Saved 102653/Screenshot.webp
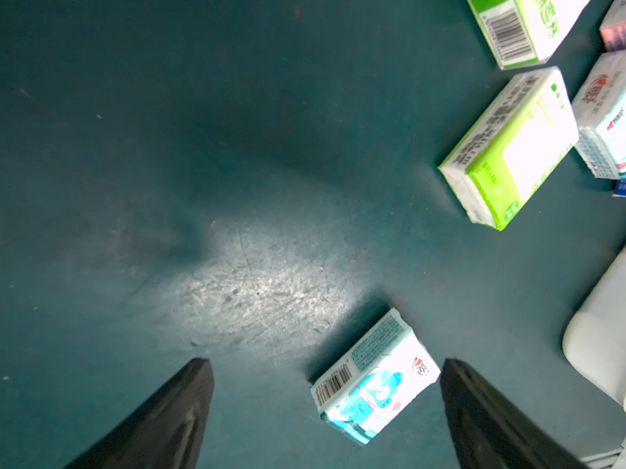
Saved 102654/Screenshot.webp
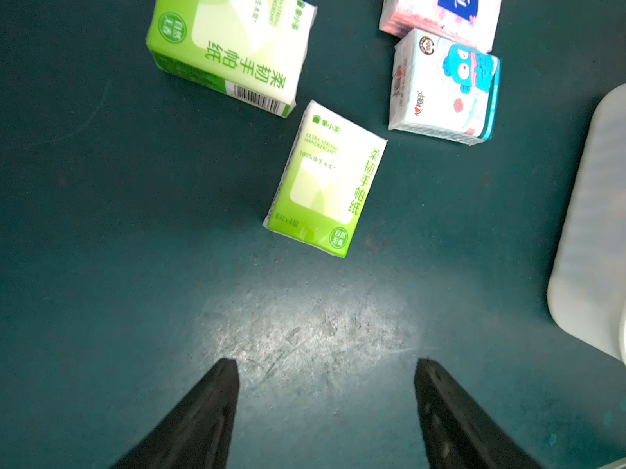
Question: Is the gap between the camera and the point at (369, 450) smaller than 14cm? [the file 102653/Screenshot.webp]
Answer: No

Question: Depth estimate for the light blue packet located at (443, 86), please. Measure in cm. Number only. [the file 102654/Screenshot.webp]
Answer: 15.8

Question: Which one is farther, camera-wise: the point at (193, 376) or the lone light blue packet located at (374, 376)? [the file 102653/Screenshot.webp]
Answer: lone light blue packet located at (374, 376)

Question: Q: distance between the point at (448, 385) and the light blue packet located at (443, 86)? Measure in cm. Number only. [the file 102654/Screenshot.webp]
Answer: 15.9

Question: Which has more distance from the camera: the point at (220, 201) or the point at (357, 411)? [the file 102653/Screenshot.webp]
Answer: point at (357, 411)

